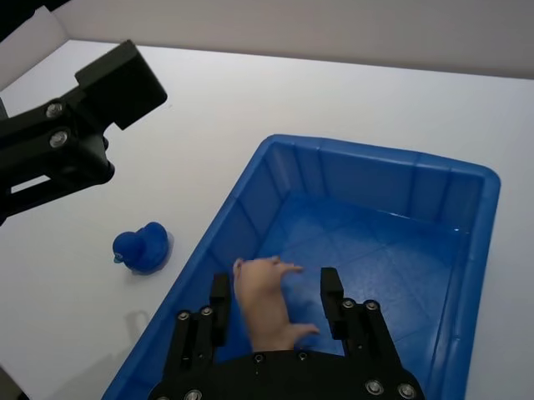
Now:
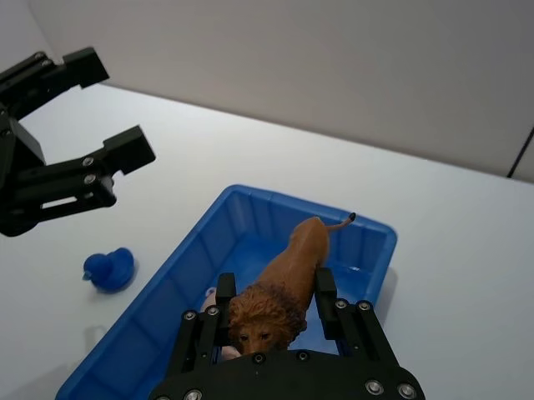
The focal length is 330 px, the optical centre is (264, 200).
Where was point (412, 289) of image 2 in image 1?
[510, 243]
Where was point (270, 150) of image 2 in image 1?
[306, 92]
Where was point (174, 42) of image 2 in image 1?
out of view
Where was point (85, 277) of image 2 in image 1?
[117, 260]
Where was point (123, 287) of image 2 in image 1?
[159, 265]
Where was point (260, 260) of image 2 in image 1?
[312, 222]
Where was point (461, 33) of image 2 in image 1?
out of view
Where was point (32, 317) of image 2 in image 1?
[71, 305]
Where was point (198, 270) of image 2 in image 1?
[241, 242]
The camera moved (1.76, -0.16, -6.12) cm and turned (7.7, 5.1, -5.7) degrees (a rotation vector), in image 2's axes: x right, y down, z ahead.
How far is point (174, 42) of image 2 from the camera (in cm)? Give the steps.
Same point in image 1: out of view, so can't triangulate
Depth by eye ≈ 57.9 cm
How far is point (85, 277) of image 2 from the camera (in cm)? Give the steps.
Same point in image 1: (117, 260)
Lens distortion: small
Without the rotation = (117, 260) rotated by (-7.7, -5.1, 5.7) degrees = (67, 293)
Disparity in x = 67 - 85 = -18 px
Pixels from centre = 67 - 264 = -197 px
Depth = (focal length * move right - pixels from centre * move ahead) / disparity = (330 * 1.76 - (-197) * (-6.12)) / (-18) = (580.8 - 1205.64) / (-18) = -624.84 / (-18) = 34.7 cm
